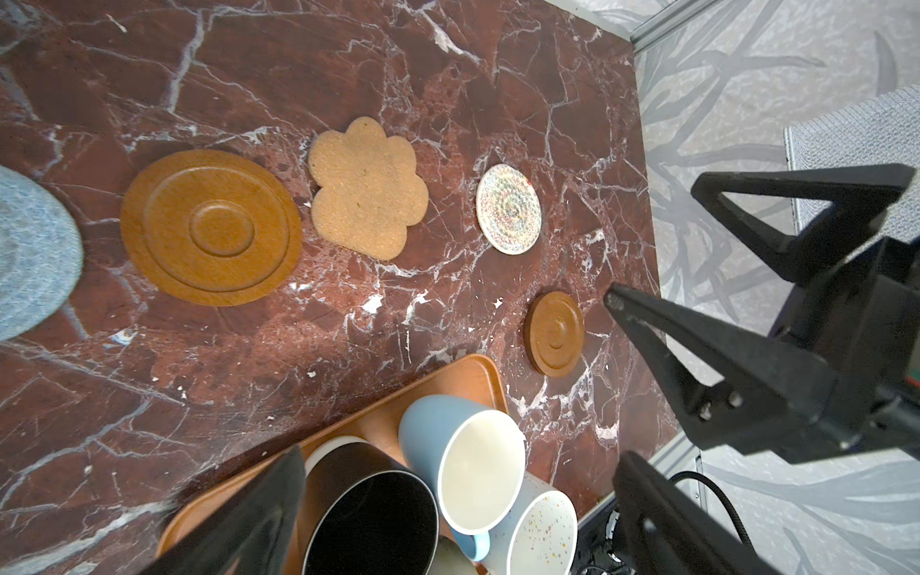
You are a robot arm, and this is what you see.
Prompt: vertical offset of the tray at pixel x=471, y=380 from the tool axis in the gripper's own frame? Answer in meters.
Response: 0.166 meters down

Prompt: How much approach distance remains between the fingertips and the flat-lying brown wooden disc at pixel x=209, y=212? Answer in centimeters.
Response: 18.0 centimeters

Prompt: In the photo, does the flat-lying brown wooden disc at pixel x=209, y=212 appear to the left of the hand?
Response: yes

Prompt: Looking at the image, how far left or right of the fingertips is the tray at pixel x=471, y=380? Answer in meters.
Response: 0.018 meters to the right

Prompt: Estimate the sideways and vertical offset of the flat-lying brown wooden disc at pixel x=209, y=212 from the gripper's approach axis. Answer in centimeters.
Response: 18.4 centimeters to the left, 2.6 centimeters up

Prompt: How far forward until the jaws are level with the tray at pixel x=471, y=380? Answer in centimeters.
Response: 22.3 centimeters

